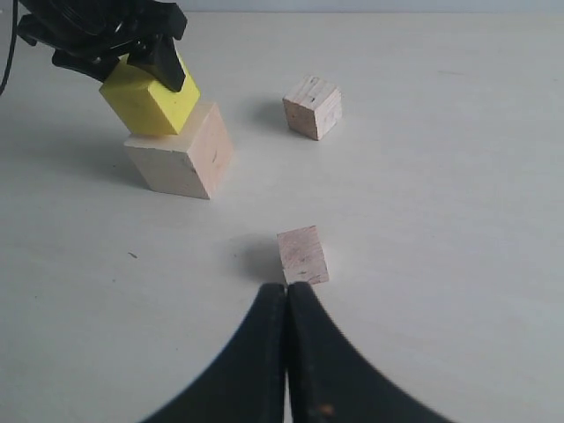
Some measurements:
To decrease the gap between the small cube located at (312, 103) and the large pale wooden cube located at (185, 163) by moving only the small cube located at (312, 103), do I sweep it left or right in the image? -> left
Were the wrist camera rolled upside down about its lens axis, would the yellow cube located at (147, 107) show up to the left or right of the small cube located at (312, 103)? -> right
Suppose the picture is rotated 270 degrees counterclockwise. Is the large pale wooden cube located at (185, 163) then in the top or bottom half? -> top
